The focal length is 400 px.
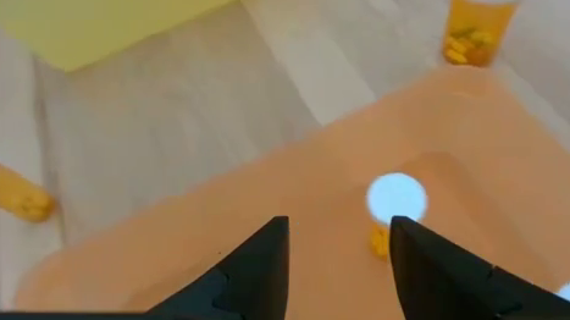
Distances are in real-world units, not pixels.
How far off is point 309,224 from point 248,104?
106mm

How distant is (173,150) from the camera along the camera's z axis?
28.6 centimetres

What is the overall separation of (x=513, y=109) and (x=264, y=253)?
241 millimetres

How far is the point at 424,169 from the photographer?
9.70 inches

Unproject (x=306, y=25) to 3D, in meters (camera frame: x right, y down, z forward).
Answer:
(0.018, -0.112, 0.326)

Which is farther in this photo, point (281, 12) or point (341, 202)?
point (281, 12)

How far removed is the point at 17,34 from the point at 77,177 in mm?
117

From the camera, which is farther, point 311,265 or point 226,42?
point 226,42

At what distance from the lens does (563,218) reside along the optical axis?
217 mm

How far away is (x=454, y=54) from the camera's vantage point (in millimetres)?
278

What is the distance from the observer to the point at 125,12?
12.52 inches

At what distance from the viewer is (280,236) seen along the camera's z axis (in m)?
0.090

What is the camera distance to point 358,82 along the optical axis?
28.9 centimetres

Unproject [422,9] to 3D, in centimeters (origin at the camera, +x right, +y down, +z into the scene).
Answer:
(11.2, -12.2, 31.4)

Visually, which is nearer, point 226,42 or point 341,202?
point 341,202

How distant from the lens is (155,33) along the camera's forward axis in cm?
34.8

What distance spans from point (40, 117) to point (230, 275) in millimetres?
321

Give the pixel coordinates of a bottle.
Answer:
[396,210]
